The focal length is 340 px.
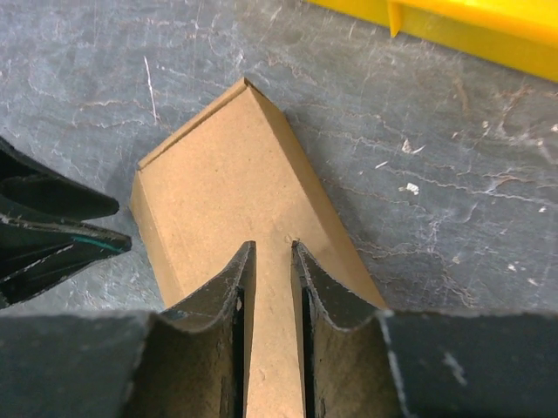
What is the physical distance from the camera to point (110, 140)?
308 millimetres

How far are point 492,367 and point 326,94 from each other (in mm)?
217

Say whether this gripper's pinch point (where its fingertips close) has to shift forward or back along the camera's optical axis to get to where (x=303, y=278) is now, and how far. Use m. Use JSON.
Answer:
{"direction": "back", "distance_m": 0.044}

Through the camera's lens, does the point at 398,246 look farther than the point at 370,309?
Yes

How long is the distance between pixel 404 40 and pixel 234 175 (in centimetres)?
13.6

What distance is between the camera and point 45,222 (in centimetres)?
20.4

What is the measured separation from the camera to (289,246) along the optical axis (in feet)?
0.551

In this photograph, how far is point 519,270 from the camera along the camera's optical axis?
17.2cm

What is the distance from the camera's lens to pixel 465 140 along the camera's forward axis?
190mm

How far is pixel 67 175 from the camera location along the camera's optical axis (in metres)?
0.326

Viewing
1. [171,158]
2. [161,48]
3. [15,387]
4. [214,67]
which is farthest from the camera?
[161,48]

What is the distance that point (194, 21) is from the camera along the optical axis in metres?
0.284

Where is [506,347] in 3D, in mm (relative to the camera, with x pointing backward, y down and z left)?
(-32, 13, -22)

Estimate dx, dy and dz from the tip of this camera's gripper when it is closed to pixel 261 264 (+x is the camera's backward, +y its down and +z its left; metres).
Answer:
(-0.023, 0.009, 0.006)

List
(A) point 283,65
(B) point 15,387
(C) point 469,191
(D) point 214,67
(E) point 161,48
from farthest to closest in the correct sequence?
(E) point 161,48 > (D) point 214,67 > (A) point 283,65 > (C) point 469,191 > (B) point 15,387

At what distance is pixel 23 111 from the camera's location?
37.1cm

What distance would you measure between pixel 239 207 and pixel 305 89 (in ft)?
0.342

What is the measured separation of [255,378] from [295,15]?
0.779 feet

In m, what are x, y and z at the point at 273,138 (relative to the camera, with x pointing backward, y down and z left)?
(-0.180, -0.038, 0.002)

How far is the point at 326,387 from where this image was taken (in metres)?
0.065

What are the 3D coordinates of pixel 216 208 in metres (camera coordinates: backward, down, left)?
(-0.188, -0.001, 0.034)

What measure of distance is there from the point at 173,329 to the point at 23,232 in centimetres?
20.7

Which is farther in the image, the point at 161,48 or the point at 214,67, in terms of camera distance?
the point at 161,48

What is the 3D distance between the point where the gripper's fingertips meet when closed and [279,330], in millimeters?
42

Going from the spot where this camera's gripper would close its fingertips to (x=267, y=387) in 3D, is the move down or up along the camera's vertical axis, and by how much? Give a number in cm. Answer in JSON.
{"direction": "down", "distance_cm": 6.5}

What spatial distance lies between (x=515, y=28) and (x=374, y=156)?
0.091 metres

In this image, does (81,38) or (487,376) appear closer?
(487,376)
